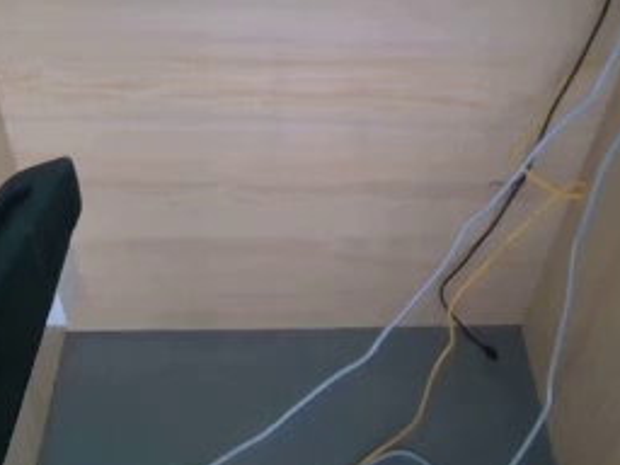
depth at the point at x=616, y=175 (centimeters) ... 98.9
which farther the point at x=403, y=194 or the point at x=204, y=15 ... point at x=403, y=194
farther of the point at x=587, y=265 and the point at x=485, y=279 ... point at x=485, y=279
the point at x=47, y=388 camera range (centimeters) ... 121.8
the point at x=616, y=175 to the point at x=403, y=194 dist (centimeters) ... 27.9
